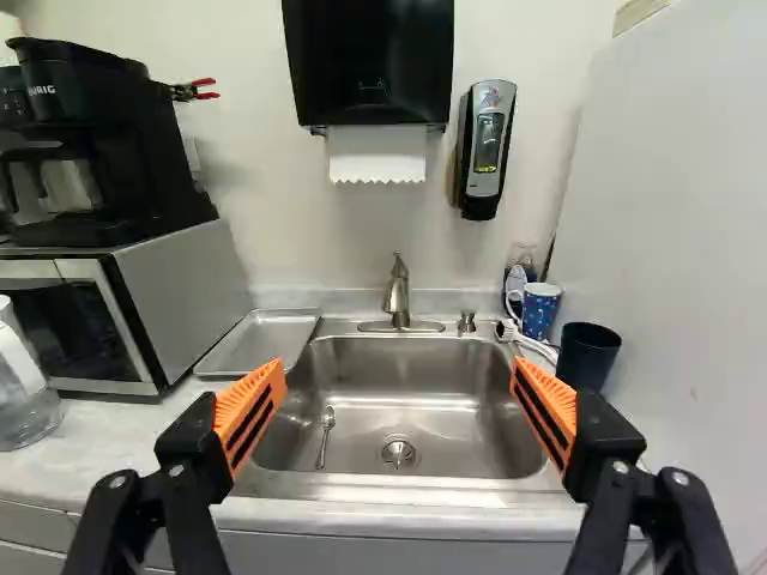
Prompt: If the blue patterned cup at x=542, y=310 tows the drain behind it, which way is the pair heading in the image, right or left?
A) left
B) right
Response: B

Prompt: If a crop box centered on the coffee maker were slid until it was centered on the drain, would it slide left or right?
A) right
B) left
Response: A

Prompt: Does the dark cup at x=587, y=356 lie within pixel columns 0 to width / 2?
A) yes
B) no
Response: B

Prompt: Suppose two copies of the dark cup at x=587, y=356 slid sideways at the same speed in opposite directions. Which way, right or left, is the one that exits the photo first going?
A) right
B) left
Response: A

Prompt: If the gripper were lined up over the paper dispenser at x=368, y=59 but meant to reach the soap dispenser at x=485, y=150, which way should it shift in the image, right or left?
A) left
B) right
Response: B

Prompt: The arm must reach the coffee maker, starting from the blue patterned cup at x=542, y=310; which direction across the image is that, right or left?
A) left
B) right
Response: A

